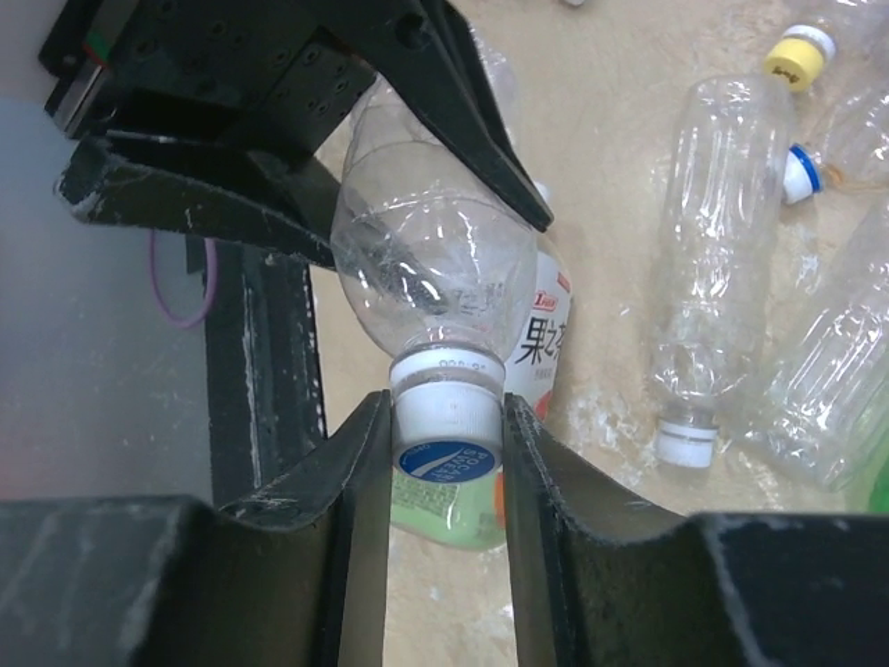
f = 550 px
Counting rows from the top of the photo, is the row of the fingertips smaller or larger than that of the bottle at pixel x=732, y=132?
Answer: larger
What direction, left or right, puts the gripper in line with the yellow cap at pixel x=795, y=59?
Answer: right
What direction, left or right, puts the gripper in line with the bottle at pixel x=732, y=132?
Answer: right
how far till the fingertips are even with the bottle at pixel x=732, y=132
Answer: 0.183 m
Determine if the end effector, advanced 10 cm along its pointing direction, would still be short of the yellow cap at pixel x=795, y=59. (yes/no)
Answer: yes
